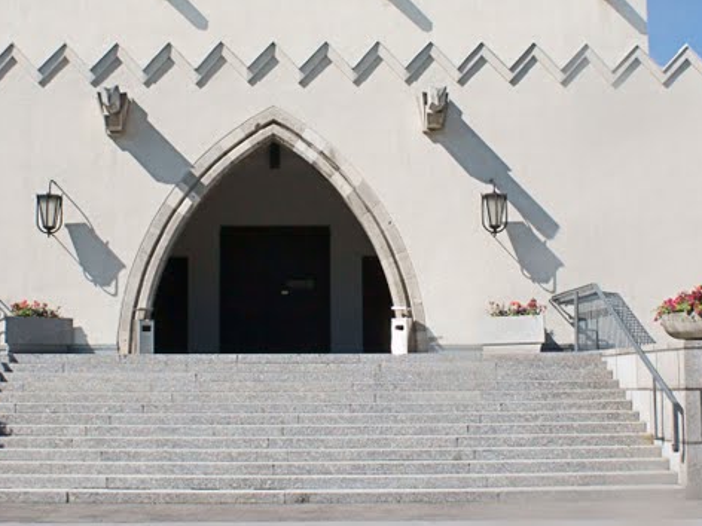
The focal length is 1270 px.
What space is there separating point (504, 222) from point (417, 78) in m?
2.54

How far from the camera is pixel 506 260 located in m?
18.3

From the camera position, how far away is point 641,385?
45.8 feet

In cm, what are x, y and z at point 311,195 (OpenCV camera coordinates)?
(-70, -119, 2238)

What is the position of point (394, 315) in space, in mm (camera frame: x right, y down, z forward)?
(630, 759, 18487)

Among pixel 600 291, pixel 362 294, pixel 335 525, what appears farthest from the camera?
pixel 362 294

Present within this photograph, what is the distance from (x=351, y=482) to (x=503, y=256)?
22.3 feet

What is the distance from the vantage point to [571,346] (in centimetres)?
1795

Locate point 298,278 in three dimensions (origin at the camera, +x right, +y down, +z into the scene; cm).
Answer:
(-92, 27, 2221)

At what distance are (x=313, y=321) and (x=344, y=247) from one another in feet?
4.59

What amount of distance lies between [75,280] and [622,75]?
28.0 ft

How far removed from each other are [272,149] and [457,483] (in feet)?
34.5

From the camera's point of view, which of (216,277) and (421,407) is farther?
(216,277)

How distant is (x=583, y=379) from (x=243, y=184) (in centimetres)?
906

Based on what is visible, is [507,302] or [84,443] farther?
[507,302]

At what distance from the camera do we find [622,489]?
12359 millimetres

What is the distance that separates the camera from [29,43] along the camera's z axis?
2258 centimetres

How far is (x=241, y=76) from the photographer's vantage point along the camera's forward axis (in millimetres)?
18765

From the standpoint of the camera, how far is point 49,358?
15.1 m

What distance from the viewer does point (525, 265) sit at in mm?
18299

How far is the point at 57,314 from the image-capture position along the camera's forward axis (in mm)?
17797

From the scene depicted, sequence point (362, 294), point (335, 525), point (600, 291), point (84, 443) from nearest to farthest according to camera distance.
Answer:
point (335, 525), point (84, 443), point (600, 291), point (362, 294)
